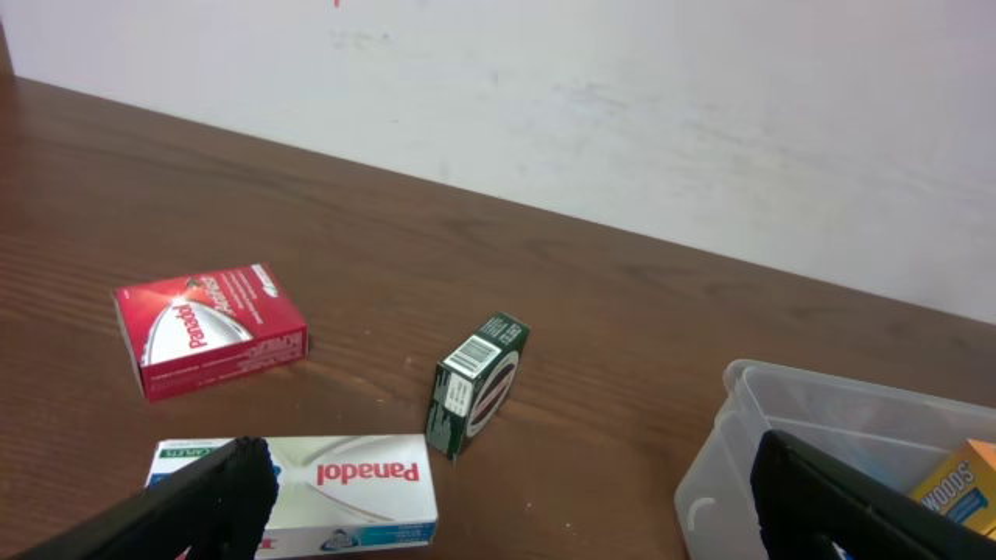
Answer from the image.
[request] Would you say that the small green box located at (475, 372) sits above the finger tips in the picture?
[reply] Yes
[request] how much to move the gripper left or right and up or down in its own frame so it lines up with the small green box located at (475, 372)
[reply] Left by 0.013 m, down by 0.085 m
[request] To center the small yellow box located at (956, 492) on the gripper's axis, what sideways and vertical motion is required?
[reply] Right by 0.257 m, down by 0.159 m
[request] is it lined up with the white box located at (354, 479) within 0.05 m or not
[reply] No
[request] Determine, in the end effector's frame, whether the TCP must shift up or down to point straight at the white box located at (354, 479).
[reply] Down
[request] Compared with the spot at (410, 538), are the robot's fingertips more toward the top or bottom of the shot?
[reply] Top
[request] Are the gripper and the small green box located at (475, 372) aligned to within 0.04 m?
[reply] No
